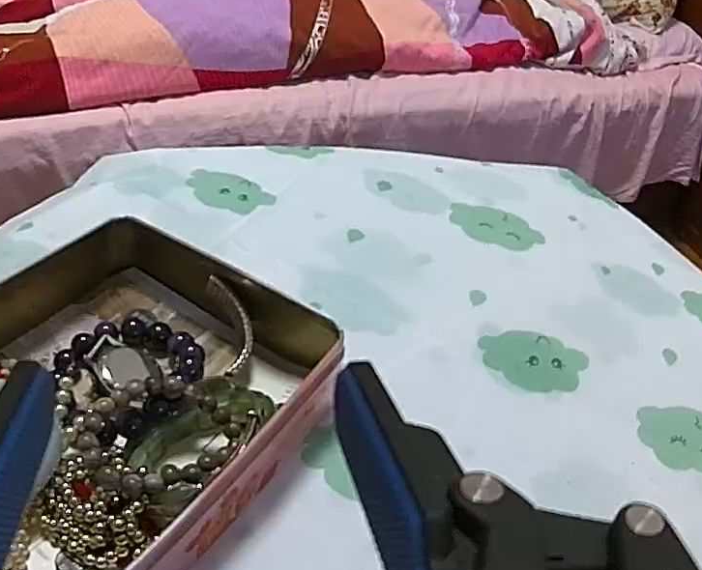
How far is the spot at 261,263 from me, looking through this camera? 36 cm from the camera.
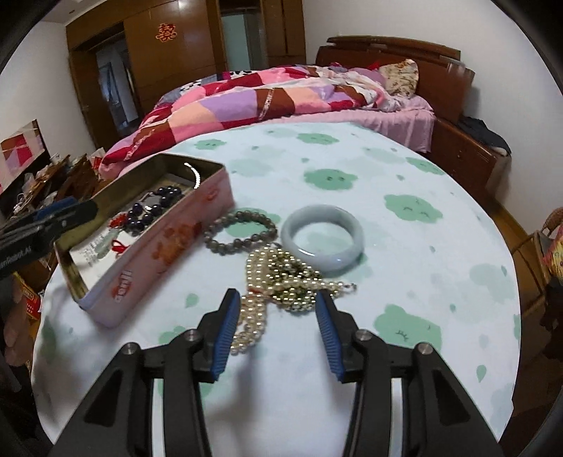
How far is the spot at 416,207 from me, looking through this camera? 20 cm from the camera.
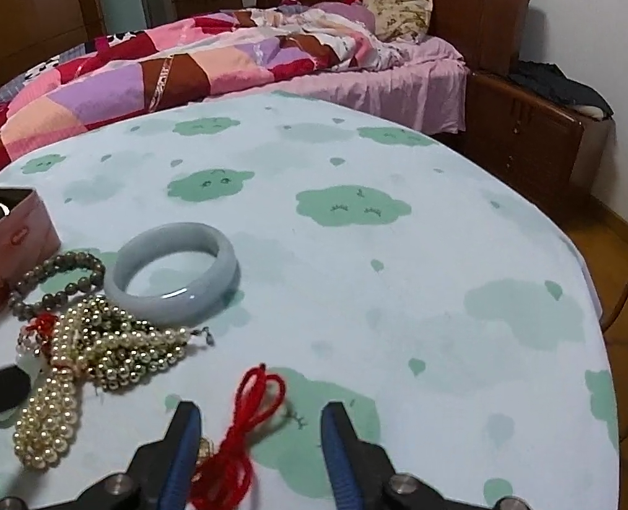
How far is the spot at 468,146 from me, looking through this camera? 148 cm from the camera.
